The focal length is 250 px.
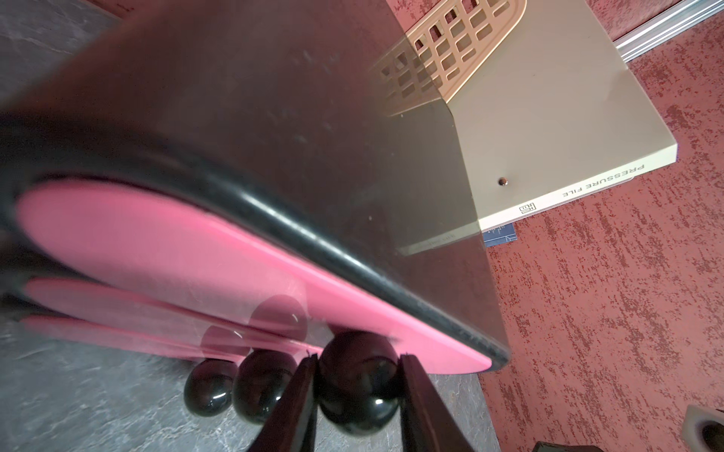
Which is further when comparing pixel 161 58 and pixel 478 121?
pixel 478 121

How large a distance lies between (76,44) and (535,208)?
0.403 meters

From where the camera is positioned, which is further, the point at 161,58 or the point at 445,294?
the point at 445,294

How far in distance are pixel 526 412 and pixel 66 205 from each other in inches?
29.16

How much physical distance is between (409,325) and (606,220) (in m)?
0.602

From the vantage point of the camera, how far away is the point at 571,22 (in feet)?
0.758

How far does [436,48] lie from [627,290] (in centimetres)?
51.9

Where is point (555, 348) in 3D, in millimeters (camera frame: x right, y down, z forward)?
(396, 235, 513)

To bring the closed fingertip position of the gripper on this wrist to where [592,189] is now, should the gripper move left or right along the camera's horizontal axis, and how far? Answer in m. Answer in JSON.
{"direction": "right", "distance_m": 0.206}

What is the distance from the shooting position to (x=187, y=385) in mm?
147

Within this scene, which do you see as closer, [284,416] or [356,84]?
[284,416]

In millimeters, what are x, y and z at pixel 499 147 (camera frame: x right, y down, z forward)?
(143, -74, 261)

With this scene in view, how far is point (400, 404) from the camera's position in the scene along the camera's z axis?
0.267ft

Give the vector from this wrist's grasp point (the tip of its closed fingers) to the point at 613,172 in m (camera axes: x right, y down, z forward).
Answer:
(0.209, -0.090, 0.113)

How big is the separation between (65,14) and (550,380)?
0.820 m

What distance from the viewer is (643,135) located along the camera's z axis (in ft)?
0.641

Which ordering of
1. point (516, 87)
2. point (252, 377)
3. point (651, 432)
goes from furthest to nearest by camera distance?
1. point (651, 432)
2. point (516, 87)
3. point (252, 377)

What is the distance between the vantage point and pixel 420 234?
0.089 metres

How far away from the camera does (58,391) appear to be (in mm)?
131

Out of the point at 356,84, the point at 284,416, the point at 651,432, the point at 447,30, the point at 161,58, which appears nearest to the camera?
the point at 161,58

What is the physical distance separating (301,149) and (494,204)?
253 millimetres

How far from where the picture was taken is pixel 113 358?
0.150 m

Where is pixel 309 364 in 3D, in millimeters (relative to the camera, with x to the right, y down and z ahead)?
(-17, 44, 86)

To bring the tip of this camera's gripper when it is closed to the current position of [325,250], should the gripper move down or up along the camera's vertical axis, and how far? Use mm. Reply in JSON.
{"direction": "up", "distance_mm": 45}

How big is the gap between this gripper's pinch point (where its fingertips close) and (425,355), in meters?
0.028

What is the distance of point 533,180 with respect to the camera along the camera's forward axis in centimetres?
24.0

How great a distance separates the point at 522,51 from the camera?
0.833 ft
